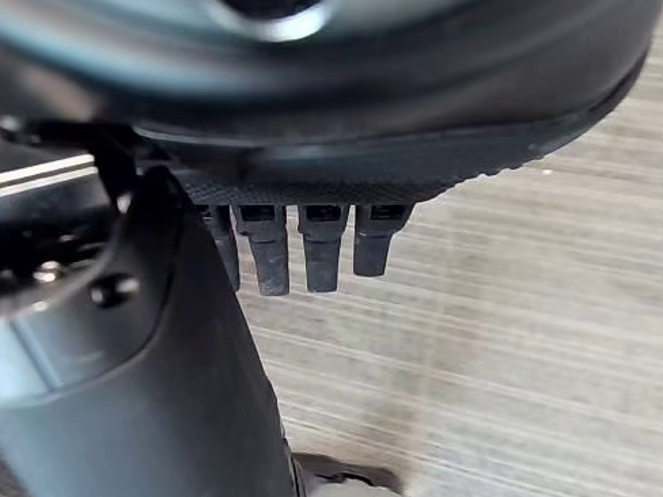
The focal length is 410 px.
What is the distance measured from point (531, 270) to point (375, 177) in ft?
1.801

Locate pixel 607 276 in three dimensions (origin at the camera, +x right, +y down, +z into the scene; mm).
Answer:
(355, 36, 548)

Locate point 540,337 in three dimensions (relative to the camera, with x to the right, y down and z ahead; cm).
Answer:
(26.9, 11.5, 54.6)

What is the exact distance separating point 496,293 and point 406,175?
0.531 meters

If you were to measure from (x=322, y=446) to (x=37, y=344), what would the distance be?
0.577 m

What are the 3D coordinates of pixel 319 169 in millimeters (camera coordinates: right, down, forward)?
(-2, -14, 72)

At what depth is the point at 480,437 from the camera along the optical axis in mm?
540

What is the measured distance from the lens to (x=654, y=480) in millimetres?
515

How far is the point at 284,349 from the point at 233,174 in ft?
1.768

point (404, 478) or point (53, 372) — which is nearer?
point (53, 372)

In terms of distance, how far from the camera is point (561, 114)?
0.227 feet

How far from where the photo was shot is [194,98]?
0.166ft

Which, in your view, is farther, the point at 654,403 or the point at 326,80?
the point at 654,403

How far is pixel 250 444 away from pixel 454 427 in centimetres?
54.1

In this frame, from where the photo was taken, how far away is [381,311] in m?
0.575

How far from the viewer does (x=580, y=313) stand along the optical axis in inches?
21.46

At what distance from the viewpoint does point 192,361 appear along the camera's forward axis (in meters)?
0.056

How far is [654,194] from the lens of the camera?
0.555 metres

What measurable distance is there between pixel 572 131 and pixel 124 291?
0.251 feet

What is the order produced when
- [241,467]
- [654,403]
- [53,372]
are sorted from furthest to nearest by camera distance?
1. [654,403]
2. [241,467]
3. [53,372]

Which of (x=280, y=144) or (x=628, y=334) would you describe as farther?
(x=628, y=334)

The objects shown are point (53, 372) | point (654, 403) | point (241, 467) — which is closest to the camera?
point (53, 372)

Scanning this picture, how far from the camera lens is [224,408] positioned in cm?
6.4
